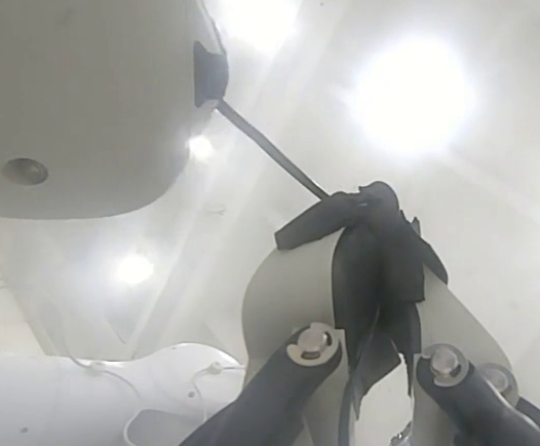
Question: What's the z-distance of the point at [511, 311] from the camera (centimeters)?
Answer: 476.6 centimeters

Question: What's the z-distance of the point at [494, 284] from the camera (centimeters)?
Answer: 487.2 centimeters

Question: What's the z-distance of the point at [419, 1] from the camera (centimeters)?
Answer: 525.1 centimeters

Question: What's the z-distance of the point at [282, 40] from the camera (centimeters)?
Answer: 564.1 centimeters

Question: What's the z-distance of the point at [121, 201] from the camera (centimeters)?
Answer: 10.1 centimeters

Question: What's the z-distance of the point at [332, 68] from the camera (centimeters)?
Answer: 575.4 centimeters

